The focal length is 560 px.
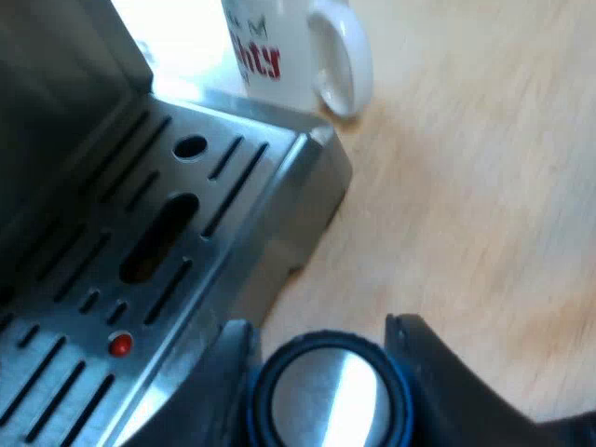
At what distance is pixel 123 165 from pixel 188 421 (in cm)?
25.0

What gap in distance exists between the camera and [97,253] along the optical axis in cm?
27.5

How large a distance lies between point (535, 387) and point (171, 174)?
0.687 feet

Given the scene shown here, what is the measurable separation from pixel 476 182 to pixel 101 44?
0.229m

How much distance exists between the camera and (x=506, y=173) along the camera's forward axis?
344 millimetres

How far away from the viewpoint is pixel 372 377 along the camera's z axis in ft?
0.291

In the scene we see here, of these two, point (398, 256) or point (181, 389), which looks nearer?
point (181, 389)

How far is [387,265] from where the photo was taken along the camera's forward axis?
317 millimetres

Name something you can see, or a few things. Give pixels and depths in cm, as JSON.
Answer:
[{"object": "small red marker", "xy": [119, 345], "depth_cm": 24.5}, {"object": "white mug", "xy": [289, 47], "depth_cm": 34.9}, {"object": "blue tamper", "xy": [326, 396], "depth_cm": 8.8}]

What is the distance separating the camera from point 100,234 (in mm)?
282

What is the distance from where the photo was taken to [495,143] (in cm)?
35.9

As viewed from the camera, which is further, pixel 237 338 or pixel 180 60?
pixel 180 60

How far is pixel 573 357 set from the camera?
0.902 ft

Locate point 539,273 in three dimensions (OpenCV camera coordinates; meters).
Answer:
(0.125, 0.019, 0.303)

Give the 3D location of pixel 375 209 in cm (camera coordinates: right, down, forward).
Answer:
(4.2, -1.7, 34.1)

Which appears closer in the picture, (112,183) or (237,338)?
(237,338)

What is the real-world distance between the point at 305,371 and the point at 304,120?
0.790 feet

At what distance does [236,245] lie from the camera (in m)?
0.268
